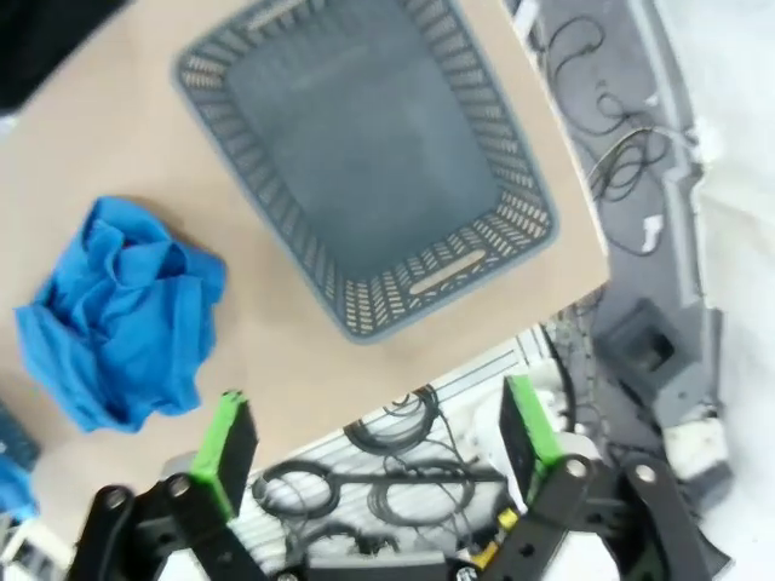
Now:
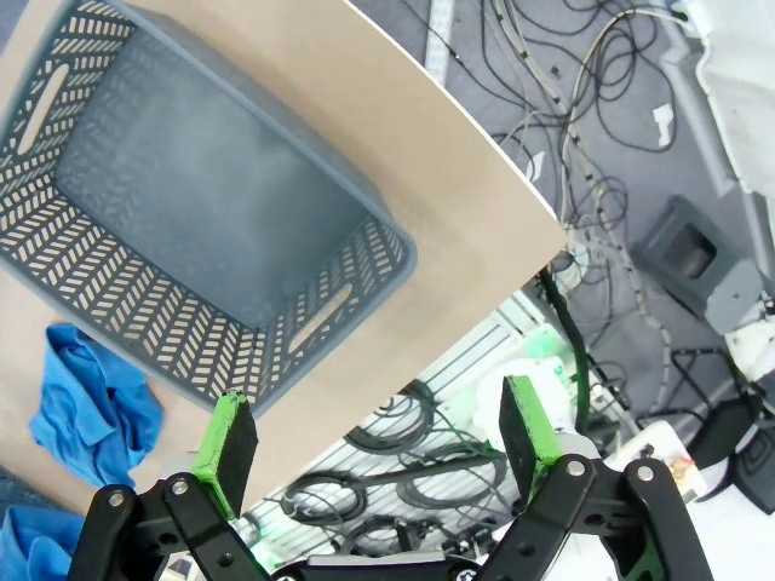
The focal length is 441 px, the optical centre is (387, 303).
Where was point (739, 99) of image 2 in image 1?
[723, 223]
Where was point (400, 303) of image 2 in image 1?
[479, 291]
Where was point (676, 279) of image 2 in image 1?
[633, 369]
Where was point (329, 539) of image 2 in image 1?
[284, 537]
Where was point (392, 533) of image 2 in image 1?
[350, 542]
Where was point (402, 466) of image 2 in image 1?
[384, 471]
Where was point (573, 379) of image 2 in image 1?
[561, 413]
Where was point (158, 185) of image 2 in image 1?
[329, 122]
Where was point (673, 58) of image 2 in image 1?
[674, 177]
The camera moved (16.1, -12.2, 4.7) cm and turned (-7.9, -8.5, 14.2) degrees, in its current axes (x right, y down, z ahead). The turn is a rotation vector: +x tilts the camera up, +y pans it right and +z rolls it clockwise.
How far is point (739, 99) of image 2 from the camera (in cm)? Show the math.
Match in image 1: (723, 223)
Lens distortion: too large to triangulate
Depth ≈ 99.0 cm
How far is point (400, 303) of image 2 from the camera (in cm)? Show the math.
Match in image 1: (479, 291)
Lens distortion: small
Corrected for the turn = (479, 291) rotated by (7.9, 8.5, -14.2) degrees = (538, 196)
Shift in x = 538 - 400 = 138 px
Pixels from centre = 538 - 387 = 151 px
Depth = (focal length × move right - pixels from centre × move ahead) / shift = (441 × 16.1 - 151 × 4.7) / 138 = (7100.1 - 709.7) / 138 = 6390.4 / 138 = 46.3 cm
